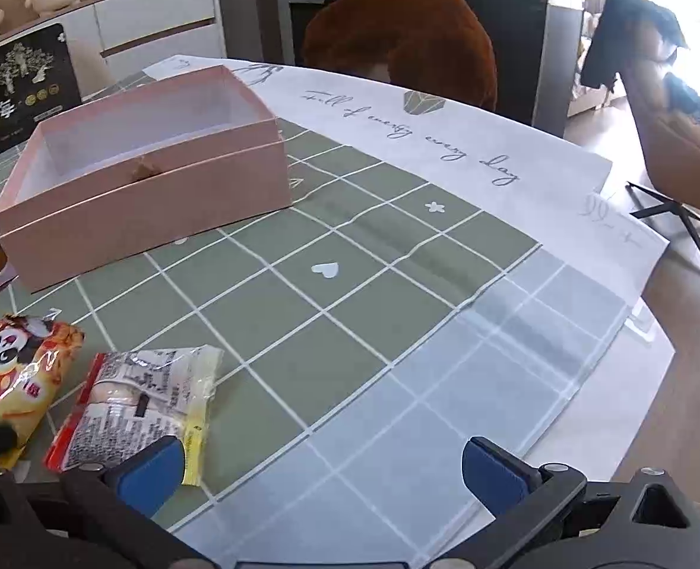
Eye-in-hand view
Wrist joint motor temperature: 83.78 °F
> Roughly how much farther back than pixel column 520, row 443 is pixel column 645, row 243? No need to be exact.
Roughly 10 cm
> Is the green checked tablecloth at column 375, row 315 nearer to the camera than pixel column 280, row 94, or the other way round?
The green checked tablecloth at column 375, row 315
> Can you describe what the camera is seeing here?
A table covered with a checked cloth holds an open pink box and a couple of small snack packets. Two dark gripper fingers with blue pads reach in from the bottom edge. Behind the table are a fuzzy brown chair or cushion and a tan chair with clothes draped over it.
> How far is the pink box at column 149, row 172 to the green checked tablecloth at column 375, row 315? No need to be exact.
Roughly 16 cm
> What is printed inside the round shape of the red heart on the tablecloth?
The heart is white, not red, and has nothing printed inside it.
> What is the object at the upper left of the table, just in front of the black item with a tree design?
It is an open pink box with a pale interior.
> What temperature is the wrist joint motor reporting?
83.78 °F
